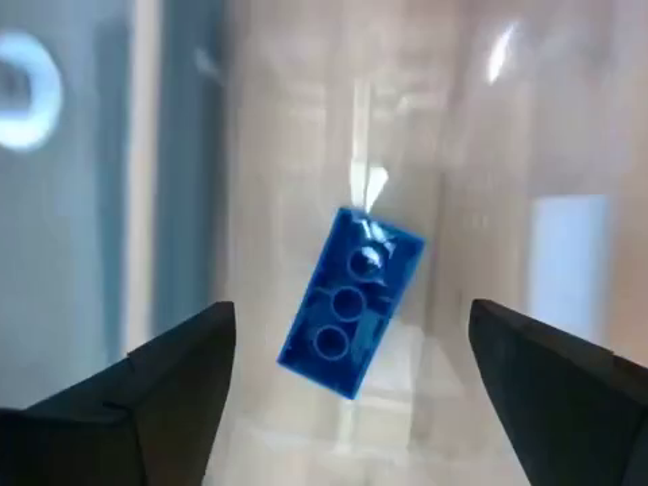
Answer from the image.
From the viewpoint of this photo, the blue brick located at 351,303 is 15.9 cm away.
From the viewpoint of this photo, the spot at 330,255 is 15.9 cm away.
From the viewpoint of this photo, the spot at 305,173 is 18.6 cm away.
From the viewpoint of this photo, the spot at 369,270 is 15.7 cm away.
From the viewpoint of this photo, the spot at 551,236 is 16.9 cm away.
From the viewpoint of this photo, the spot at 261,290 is 19.4 cm away.
